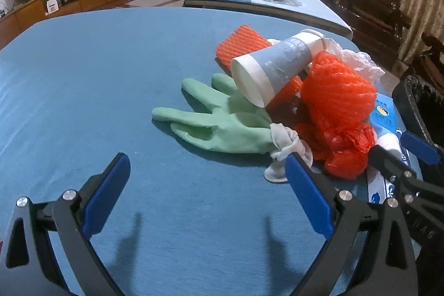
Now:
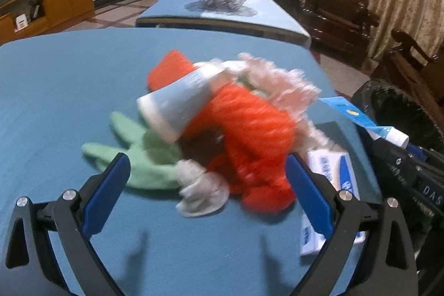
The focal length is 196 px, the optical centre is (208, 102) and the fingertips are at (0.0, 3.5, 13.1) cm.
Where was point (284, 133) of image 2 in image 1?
[371, 97]
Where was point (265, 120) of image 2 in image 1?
[357, 84]
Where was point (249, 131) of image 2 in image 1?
[343, 93]
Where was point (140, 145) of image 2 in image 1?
[224, 109]
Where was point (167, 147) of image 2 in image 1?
[254, 112]
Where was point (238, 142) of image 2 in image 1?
[328, 106]
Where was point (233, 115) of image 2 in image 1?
[330, 78]
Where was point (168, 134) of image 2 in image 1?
[268, 94]
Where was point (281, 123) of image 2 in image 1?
[369, 88]
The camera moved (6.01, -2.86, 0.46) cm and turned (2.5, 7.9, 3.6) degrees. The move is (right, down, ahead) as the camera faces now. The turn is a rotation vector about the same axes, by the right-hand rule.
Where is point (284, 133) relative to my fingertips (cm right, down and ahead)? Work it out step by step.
Same point in image 1: (371, 97)
Lens distortion: too large to triangulate
Depth ≈ 13.2 cm
Right of the camera ≈ 5.5 cm
Down from the camera ≈ 2.2 cm
Offset = (right, down, depth) - fingertips = (5.5, 2.2, 13.2) - (0.0, 3.5, 13.1) = (5.5, -1.3, 0.1) cm
Between the fingers? no
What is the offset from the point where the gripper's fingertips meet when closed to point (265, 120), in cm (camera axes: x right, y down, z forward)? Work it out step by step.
Same point in image 1: (357, 84)
Lens distortion: too large to triangulate
Depth ≈ 13.5 cm
Right of the camera ≈ 4.1 cm
Down from the camera ≈ 1.3 cm
Offset = (right, down, depth) - fingertips = (4.1, 1.3, 13.5) - (0.0, 3.5, 13.1) = (4.1, -2.2, 0.4) cm
Between the fingers? no
